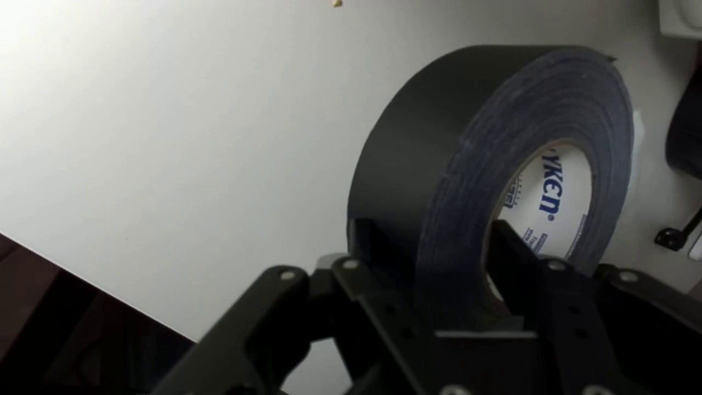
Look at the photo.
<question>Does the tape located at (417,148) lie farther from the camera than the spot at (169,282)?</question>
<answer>No.</answer>
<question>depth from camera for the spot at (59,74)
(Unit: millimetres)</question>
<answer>Close to 167 millimetres.</answer>
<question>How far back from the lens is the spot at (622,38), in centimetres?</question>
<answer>33.1 centimetres from the camera.</answer>
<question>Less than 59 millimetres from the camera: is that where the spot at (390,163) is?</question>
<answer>No.</answer>
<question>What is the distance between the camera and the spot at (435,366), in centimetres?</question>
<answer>Approximately 7.5 centimetres.</answer>
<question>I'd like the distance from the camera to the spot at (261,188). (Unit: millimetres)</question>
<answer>It's roughly 232 millimetres from the lens.</answer>
